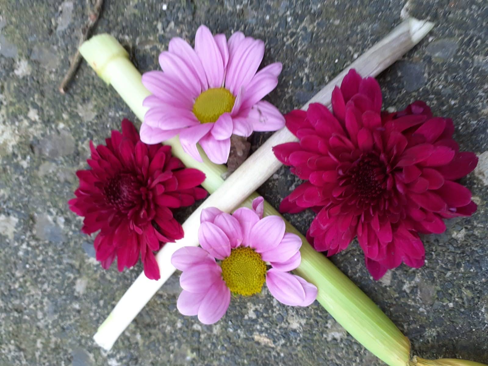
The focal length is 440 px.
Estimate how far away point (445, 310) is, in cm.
15.2
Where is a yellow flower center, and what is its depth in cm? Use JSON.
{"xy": [244, 271], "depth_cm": 14.6}
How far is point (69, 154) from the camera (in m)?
0.171
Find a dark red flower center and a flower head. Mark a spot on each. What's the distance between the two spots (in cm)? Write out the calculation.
Dark red flower center: at (368, 178), depth ≈ 12.3 cm
Flower head: at (374, 175), depth ≈ 12.2 cm
Offset in the image plane ≈ 0.2 cm
Depth offset = 12.3 - 12.2 = 0.1 cm
Straight-line distance = sqrt(offset in the image plane^2 + depth offset^2) = sqrt(0.2^2 + 0.1^2) = 0.2 cm
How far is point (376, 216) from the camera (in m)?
0.124
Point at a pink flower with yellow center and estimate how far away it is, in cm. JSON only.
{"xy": [239, 262], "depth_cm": 14.7}
